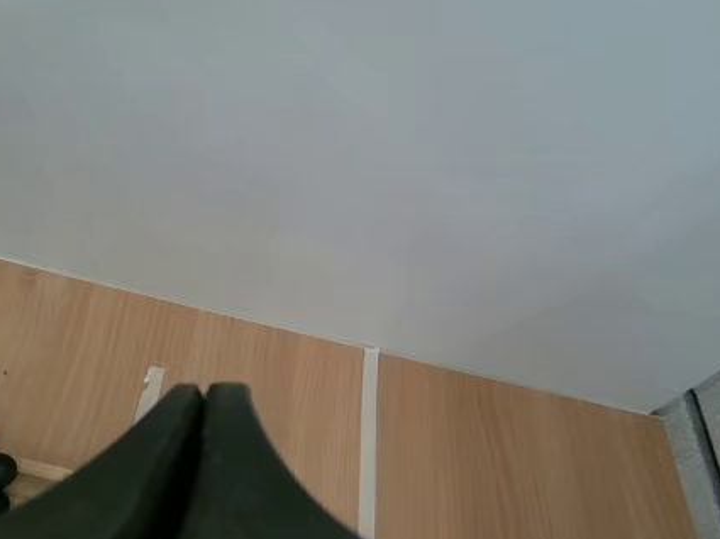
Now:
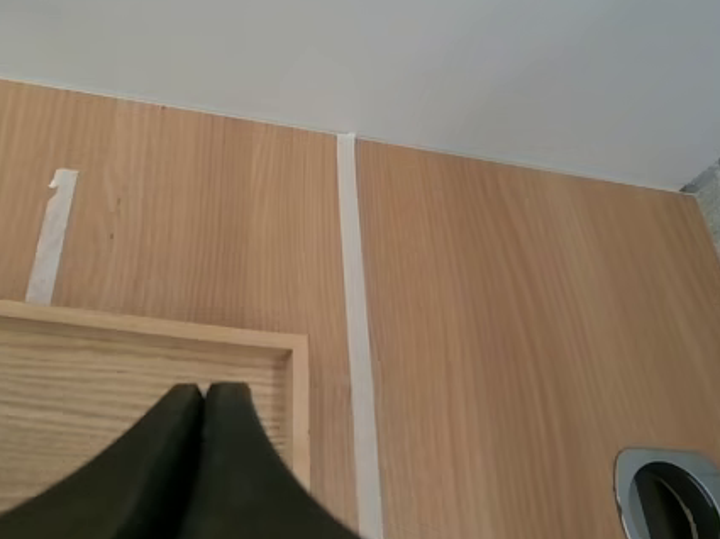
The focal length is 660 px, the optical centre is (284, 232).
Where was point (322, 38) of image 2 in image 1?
[358, 288]
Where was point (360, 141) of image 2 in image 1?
[383, 355]
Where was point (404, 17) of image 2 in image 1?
[420, 282]
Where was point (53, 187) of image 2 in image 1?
[146, 382]
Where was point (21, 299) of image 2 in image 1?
hidden
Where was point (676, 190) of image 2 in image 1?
[647, 413]
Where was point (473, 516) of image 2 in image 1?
out of view
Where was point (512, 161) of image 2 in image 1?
[506, 379]
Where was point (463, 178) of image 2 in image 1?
[463, 392]
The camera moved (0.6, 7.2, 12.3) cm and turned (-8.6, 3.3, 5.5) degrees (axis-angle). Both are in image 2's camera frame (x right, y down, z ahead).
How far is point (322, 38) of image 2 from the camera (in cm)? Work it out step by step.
Match in image 1: (358, 288)
Lens distortion: small
Without the rotation = (358, 288) rotated by (8.6, -3.3, -5.5) degrees = (320, 183)
Parallax in y = 183 − 38 = 145 px
Pixels from centre = 183 − 232 = -49 px
Depth = (focal length × move down − pixels from centre × move ahead) ÷ parallax = (660 × 7.2 − (-49) × 12.3) ÷ 145 = (4752 − (-602.7)) ÷ 145 = 5354.7 ÷ 145 = 36.9 cm
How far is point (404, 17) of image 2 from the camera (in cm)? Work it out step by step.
Match in image 1: (420, 282)
Lens distortion: small
Without the rotation = (420, 282) rotated by (8.6, -3.3, -5.5) degrees = (380, 172)
Parallax in y = 172 − 17 = 155 px
Pixels from centre = 172 − 232 = -60 px
Depth = (focal length × move down − pixels from centre × move ahead) ÷ parallax = (660 × 7.2 − (-60) × 12.3) ÷ 155 = (4752 − (-738)) ÷ 155 = 5490 ÷ 155 = 35.4 cm
